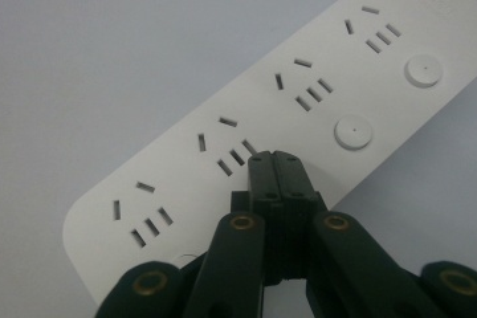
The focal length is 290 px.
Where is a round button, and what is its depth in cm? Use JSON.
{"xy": [353, 133], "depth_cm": 11.3}
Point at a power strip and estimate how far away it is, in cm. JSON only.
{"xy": [305, 100], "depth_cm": 11.9}
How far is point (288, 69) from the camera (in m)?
0.124
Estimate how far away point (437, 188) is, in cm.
13.9
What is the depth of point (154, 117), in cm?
15.4
